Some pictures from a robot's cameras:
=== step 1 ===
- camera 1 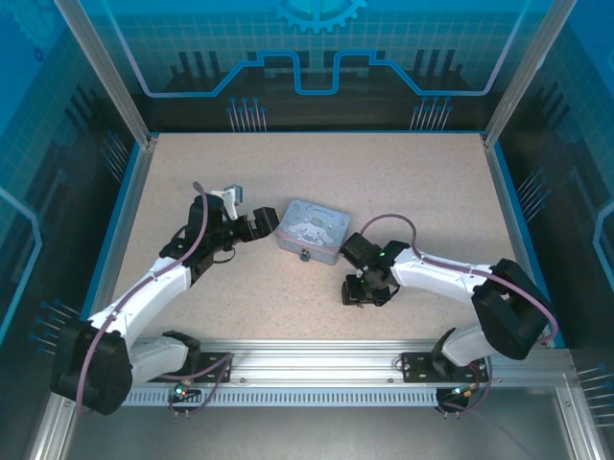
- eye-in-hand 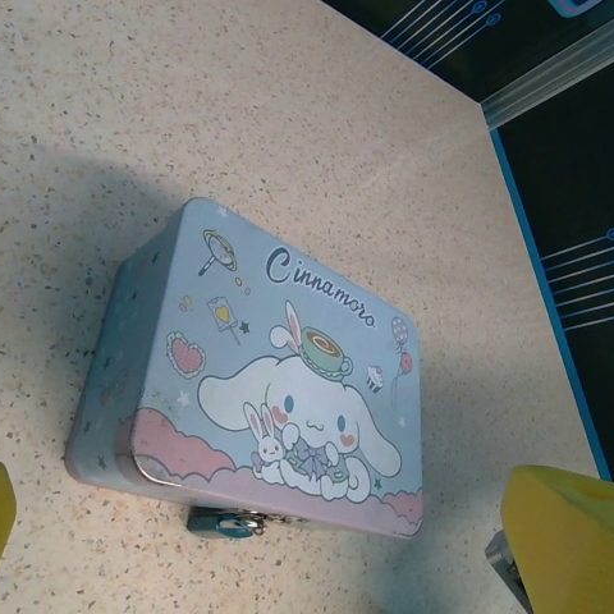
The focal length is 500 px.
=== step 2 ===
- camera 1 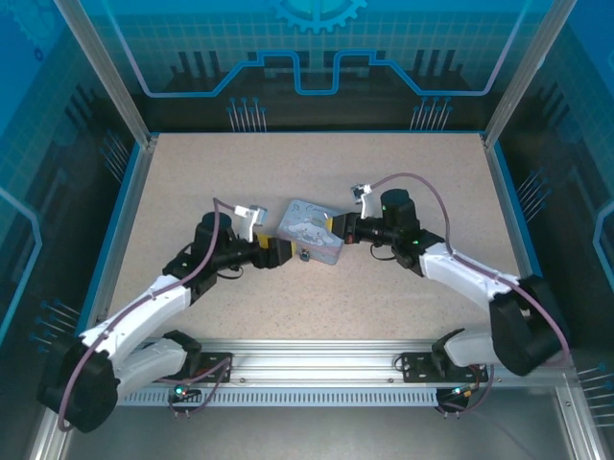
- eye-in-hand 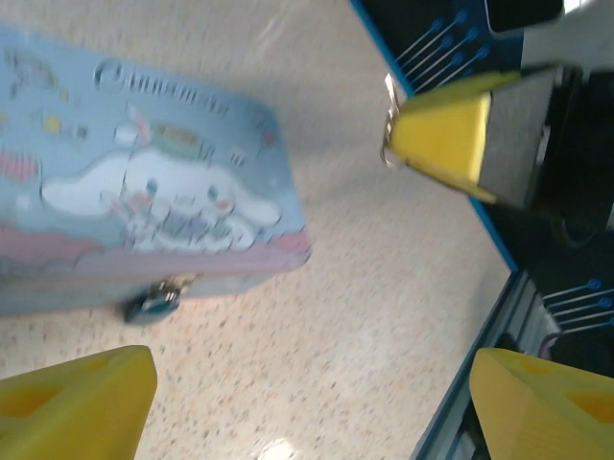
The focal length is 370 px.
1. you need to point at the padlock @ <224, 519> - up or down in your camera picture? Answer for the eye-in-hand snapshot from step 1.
down
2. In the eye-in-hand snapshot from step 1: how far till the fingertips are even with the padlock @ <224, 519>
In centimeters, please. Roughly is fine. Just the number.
10
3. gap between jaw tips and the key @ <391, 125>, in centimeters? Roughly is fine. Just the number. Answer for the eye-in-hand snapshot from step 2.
11
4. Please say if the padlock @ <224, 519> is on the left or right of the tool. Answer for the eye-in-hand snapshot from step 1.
left
